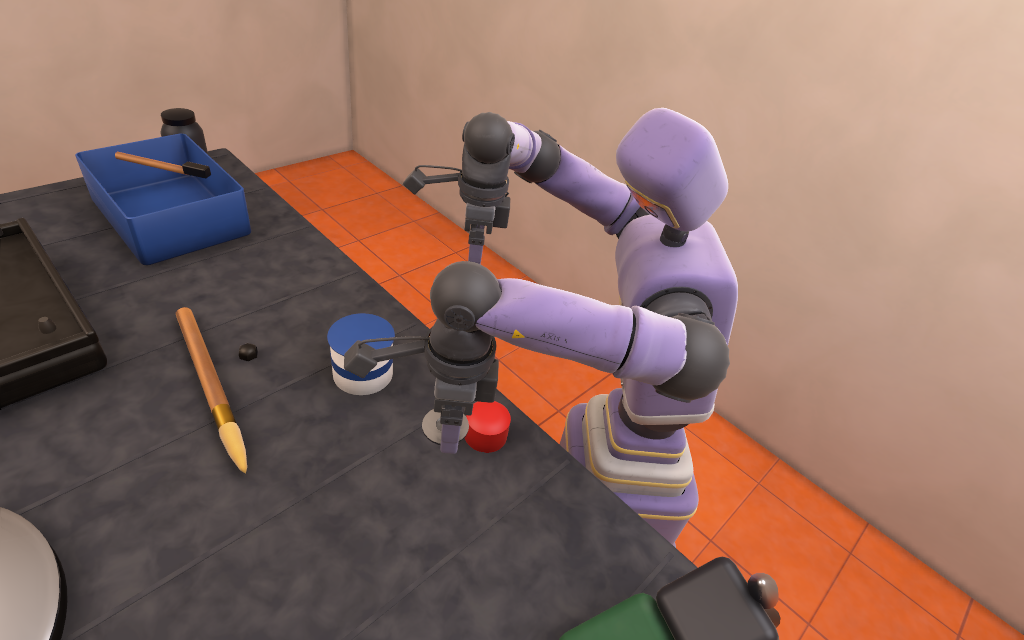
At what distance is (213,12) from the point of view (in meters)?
2.318

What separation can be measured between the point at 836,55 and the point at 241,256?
1.425 m

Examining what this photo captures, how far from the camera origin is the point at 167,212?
1096 millimetres

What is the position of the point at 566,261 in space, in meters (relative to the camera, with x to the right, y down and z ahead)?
(0.216, -0.232, 2.289)

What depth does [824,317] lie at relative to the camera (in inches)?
64.19

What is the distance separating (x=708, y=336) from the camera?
532 millimetres

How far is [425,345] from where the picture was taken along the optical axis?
21.64 inches

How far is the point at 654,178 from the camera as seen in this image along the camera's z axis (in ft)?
2.253

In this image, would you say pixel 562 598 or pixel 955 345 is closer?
pixel 562 598

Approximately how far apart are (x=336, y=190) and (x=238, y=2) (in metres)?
0.845

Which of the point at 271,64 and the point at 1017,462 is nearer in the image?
the point at 1017,462

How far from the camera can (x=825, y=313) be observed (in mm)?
1624

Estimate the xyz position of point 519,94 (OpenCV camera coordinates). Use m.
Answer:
(0.028, -0.830, 2.128)

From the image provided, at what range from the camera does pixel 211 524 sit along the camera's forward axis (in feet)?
2.512

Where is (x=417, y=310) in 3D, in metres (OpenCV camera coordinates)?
(-0.365, -0.037, 2.230)

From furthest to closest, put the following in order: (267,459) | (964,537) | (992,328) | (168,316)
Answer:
(964,537) → (992,328) → (168,316) → (267,459)

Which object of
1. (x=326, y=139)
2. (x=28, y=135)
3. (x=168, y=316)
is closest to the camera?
(x=168, y=316)

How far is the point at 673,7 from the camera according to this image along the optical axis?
1598 millimetres

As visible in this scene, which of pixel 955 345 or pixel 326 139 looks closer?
pixel 955 345

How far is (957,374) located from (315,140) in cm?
280.7

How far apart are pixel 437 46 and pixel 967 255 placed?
1.943m

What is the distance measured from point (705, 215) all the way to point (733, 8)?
103.4 cm

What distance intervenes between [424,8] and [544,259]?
3.645 ft
